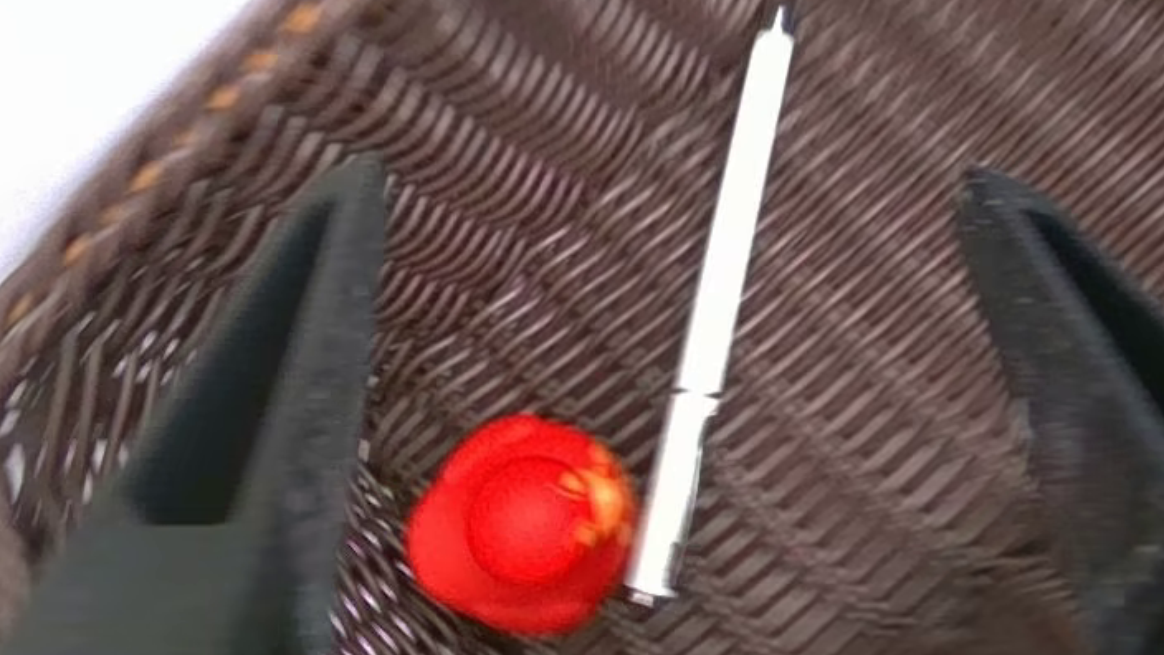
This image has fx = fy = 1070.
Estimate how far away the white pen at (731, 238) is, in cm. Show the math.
Physical size ≈ 14.5 cm
Opposite edges: (645, 600), (787, 5)
Size in pixels = √((787 − 645)² + (600 − 5)²) = 612 px
Depth = focal length × physical size / size in pixels = 1070 × 14.5 / 612 = 25.4 cm
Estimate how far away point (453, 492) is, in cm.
22.7
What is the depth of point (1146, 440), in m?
0.087
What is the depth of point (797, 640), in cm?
23.7
